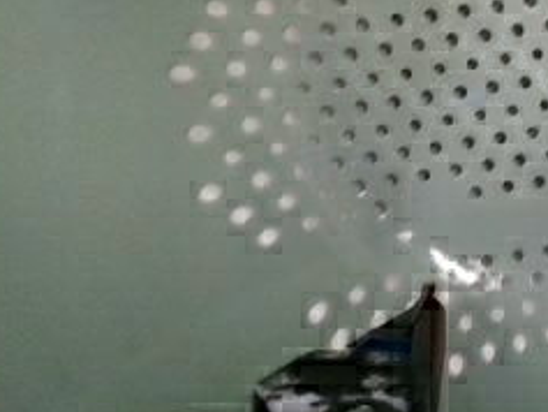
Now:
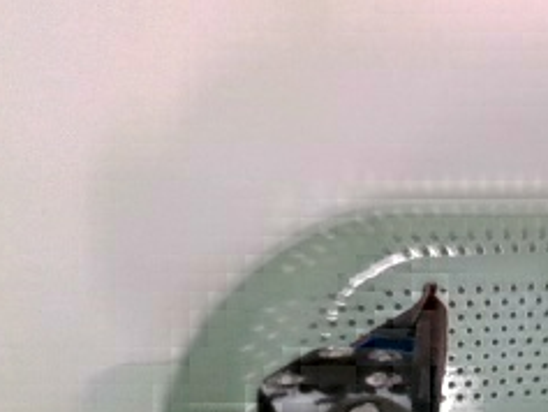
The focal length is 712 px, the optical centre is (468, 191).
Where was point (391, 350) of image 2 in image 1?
on the gripper
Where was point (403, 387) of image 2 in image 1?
on the gripper
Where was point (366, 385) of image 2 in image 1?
on the gripper
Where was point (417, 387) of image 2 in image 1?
on the gripper
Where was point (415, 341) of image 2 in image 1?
on the gripper
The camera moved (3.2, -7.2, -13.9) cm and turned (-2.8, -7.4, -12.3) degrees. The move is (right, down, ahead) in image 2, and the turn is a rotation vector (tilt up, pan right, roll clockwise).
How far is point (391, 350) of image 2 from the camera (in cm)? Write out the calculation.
Same point in image 1: it moves with the camera, so can't triangulate
Estimated depth ≈ 12.7 cm
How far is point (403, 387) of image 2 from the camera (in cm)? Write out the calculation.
Same point in image 1: it moves with the camera, so can't triangulate
Estimated depth ≈ 11.2 cm
